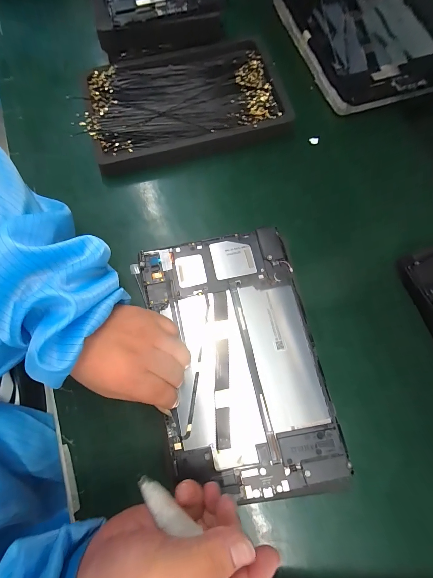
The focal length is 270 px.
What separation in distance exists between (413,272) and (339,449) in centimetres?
19.2

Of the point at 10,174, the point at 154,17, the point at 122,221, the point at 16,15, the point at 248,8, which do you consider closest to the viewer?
the point at 10,174

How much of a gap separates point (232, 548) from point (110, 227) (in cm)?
31.1

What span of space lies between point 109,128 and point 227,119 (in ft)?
0.48

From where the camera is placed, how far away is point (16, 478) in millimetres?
197

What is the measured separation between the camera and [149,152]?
33.0 centimetres

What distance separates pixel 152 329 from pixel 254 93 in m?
0.33

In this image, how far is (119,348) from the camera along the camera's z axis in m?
0.19

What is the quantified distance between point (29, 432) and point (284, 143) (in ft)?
1.41

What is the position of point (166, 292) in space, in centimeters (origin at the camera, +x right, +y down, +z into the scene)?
(-5.5, 0.7, 26.8)

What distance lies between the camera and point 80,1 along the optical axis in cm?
46.5

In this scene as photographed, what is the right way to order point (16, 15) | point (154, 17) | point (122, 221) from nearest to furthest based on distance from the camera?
point (122, 221), point (154, 17), point (16, 15)

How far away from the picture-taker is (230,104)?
36.4 centimetres

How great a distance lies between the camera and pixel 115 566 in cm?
12.7

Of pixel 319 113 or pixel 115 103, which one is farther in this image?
pixel 319 113

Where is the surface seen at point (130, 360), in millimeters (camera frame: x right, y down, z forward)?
(-67, 55, 189)

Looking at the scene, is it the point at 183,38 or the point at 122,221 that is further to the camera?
the point at 183,38

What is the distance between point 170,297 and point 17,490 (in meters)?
0.21

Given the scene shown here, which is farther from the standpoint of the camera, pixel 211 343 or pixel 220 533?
pixel 211 343

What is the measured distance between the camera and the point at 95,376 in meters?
0.18

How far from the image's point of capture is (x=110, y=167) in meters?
0.33

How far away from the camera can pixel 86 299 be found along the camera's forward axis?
0.17m

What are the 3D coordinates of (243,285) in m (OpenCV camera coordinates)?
(0.022, 0.000, 0.277)
